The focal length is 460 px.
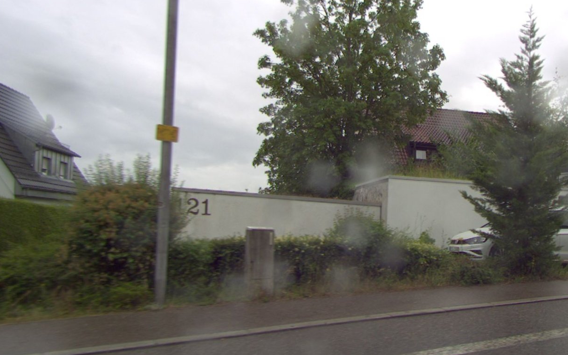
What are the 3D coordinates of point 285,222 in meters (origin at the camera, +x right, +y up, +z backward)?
(0.06, -1.21, -12.84)

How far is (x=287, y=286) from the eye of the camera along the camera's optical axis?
24.4 ft

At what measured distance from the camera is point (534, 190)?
8.76 m

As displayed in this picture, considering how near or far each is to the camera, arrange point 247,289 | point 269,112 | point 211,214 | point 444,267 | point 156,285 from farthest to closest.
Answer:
point 269,112, point 211,214, point 444,267, point 247,289, point 156,285

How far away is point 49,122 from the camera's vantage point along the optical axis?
3129cm

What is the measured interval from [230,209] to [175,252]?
5.81 metres

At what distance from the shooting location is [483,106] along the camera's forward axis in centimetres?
966

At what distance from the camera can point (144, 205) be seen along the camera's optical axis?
22.0 ft

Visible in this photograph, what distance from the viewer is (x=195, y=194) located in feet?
41.6

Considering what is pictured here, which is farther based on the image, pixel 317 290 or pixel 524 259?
pixel 524 259

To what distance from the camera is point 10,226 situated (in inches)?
678

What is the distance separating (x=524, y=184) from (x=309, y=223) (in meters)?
5.85

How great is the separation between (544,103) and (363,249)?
532cm

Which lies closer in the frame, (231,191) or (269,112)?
(231,191)

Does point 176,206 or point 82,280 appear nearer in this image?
point 82,280

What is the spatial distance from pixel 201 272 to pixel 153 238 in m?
0.95

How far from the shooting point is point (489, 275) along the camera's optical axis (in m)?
8.47

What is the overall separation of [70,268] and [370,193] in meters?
9.36

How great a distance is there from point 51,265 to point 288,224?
7062 millimetres

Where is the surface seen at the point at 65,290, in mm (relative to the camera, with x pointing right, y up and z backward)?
(-2855, -1448, -6444)

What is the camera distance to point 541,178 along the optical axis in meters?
8.98

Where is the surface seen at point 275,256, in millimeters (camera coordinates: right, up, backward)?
(-132, -1242, -7522)

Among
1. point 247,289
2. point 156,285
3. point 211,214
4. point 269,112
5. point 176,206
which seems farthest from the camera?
point 269,112
